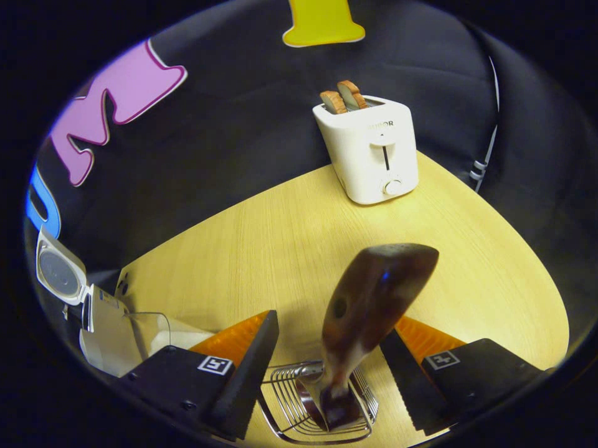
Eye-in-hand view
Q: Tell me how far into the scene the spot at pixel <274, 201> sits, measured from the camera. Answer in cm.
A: About 44.3 cm
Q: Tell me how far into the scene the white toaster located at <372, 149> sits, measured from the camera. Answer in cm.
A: About 23.6 cm
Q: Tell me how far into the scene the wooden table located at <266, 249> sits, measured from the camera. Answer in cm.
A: About 34.6 cm
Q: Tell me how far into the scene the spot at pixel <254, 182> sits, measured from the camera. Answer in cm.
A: About 45.9 cm
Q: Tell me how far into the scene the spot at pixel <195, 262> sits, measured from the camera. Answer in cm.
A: About 40.3 cm
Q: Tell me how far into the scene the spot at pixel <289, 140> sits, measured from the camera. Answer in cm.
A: About 39.6 cm
